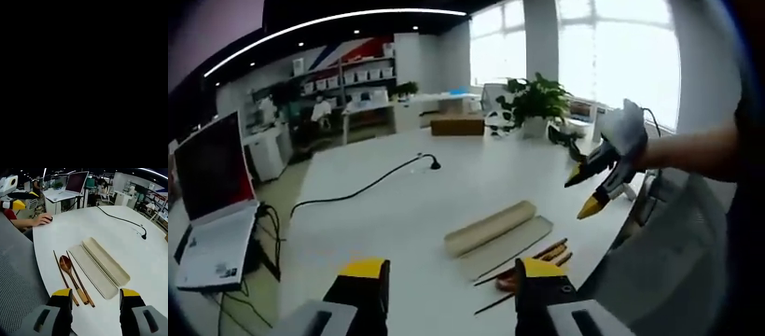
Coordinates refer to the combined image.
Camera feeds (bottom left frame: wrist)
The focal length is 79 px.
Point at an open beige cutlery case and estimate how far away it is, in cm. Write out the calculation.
Location: (99, 266)
Opposite edges: (86, 276), (110, 256)
Span in the image = sqrt((110 - 86)**2 + (276 - 256)**2) = 31 px
True span ~ 11.5 cm
Distance from the camera = focal length * true span / span in the image = 79 * 11.5 / 31 = 29.3 cm
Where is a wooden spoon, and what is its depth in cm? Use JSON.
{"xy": [71, 277], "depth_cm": 24.0}
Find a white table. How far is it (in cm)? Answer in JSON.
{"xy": [138, 257], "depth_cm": 34.3}
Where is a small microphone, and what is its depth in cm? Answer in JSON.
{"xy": [142, 236], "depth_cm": 45.6}
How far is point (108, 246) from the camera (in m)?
0.356
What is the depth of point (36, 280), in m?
0.218
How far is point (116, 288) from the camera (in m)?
0.240
